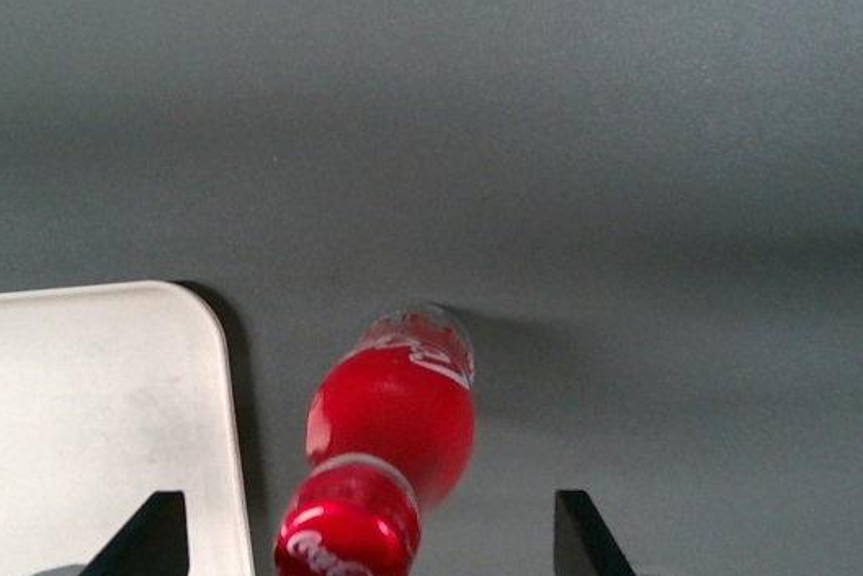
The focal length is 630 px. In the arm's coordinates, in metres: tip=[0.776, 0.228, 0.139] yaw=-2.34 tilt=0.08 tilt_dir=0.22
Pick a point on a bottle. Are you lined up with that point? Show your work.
Bottle: at (393, 423)
Going straight down, the gripper lands at: (363, 503)
Gap right in the image ≈ 0.007 m
Gap up in the image ≈ 0.020 m
Image right, in the arm's axes = (cos(yaw), sin(yaw)) = (cos(-2.34), sin(-2.34)) = (-0.696, -0.718)
Image up, in the arm's axes = (-sin(yaw), cos(yaw)) = (0.718, -0.696)
Move = gap right * image right + gap up * image up = 0.007 * (-0.696, -0.718) + 0.020 * (0.718, -0.696) = (0.009, -0.019) m
Goal = tip + move = (0.776, 0.228) + (0.009, -0.019) = (0.785, 0.209) m
Length of the move = sqrt(0.009^2 + (-0.019)^2) = 0.021 m
Lined up (within 0.02 m)? 0.021 >= 0.02, so no
